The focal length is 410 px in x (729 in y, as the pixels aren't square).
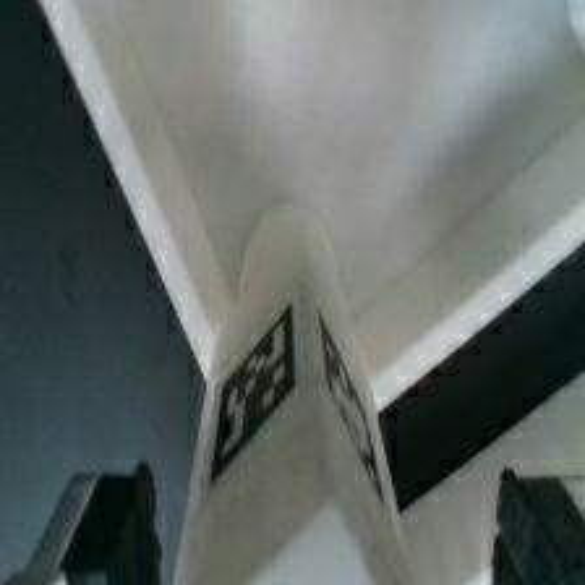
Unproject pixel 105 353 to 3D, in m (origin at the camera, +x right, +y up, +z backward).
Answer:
(-0.070, -0.014, -0.152)

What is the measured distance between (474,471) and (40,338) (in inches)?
6.54

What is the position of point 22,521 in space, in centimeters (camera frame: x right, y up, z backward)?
(-11.2, -5.4, -16.8)

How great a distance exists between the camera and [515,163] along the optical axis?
0.454 ft

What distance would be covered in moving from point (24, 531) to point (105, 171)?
98mm

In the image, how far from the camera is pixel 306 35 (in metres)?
0.13

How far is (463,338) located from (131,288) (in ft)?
0.36

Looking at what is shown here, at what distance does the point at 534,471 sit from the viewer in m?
0.15

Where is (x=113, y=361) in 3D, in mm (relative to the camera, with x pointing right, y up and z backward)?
(-68, -15, -153)

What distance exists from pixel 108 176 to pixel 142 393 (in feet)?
0.15

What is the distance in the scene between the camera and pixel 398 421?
0.16 m

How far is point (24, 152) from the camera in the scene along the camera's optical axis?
0.14 meters

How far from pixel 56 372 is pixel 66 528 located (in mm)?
95

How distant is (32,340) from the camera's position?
0.492 ft

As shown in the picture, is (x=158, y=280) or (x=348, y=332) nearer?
(x=348, y=332)

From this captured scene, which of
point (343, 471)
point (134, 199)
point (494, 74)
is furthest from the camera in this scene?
point (494, 74)

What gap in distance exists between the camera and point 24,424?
0.518ft

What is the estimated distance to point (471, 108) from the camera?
134 mm

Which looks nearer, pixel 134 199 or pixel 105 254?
pixel 134 199

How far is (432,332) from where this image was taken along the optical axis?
0.12m

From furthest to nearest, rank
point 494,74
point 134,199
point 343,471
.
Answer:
point 494,74
point 134,199
point 343,471

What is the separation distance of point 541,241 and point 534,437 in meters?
0.06

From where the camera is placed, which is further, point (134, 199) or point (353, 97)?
point (353, 97)
